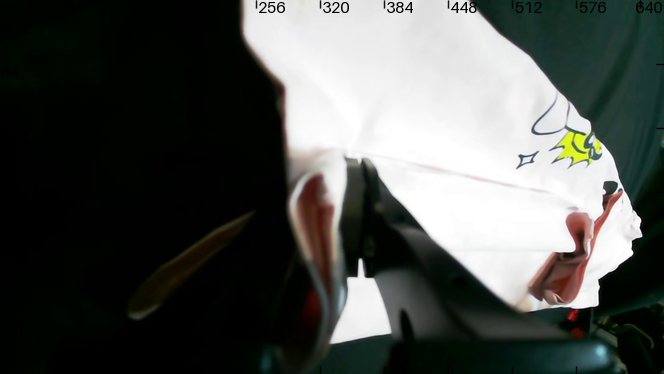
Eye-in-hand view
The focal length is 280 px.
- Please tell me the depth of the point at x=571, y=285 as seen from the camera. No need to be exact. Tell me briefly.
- The point at x=571, y=285 is at a depth of 28cm.
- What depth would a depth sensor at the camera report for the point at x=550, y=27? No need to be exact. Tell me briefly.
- Relative to the camera, the point at x=550, y=27 sits at a depth of 20cm.
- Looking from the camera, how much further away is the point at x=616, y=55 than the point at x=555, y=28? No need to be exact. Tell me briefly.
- Behind the point at x=555, y=28, at a greater camera distance, sits the point at x=616, y=55, by 7cm.
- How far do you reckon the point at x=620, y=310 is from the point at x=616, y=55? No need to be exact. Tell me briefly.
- The distance from the point at x=620, y=310 to the point at x=616, y=55 is 52cm.
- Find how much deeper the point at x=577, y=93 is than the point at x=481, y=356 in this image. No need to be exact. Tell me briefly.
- The point at x=577, y=93 is farther from the camera than the point at x=481, y=356 by 22cm.
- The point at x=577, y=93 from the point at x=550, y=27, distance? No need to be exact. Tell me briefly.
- Between the point at x=577, y=93 and the point at x=550, y=27, the distance is 9cm.
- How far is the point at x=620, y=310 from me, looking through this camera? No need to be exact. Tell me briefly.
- The point at x=620, y=310 lies at roughly 53cm from the camera.
